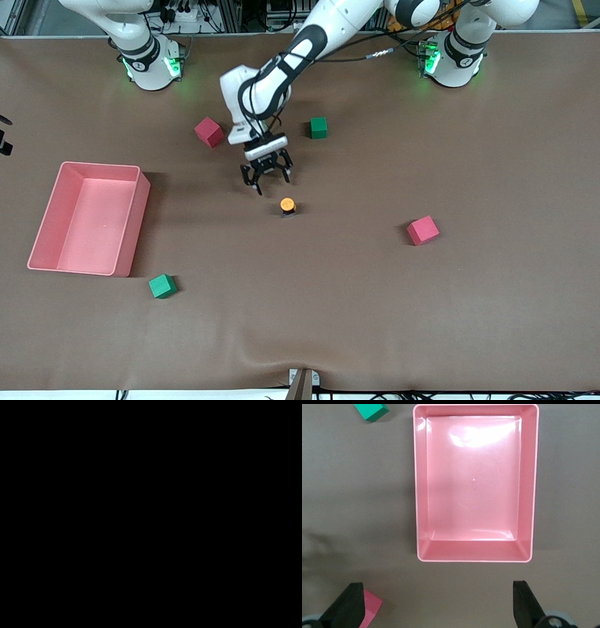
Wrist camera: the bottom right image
Question: For the next grasp on the pink bin located at [474, 555], shift left or shift right?
Answer: right

Question: What's the z-distance of the pink bin located at [474, 555] from the camera? Answer in centimeters. Digits only.
Answer: 55.0

